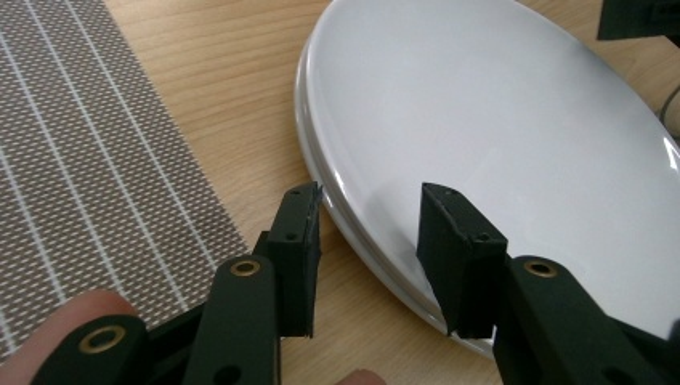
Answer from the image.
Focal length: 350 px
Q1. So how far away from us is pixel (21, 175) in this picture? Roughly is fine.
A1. It's roughly 0.11 m from the lens.

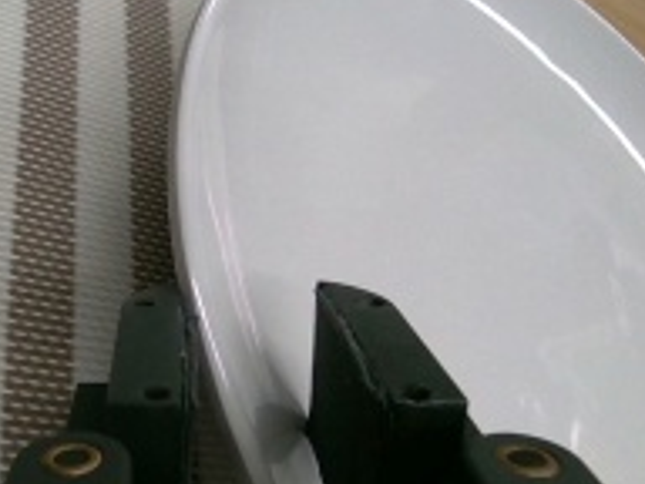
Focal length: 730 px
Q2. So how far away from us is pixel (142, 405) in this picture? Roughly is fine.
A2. It's roughly 0.07 m from the lens.

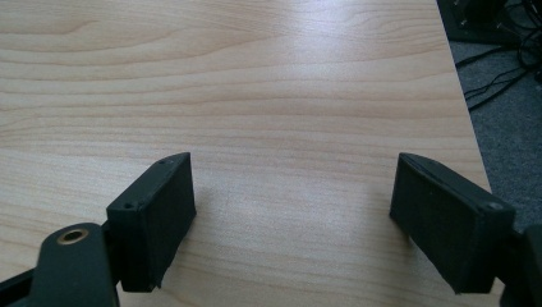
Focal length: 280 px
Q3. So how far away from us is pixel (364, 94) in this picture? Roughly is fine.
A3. It's roughly 0.13 m from the lens.

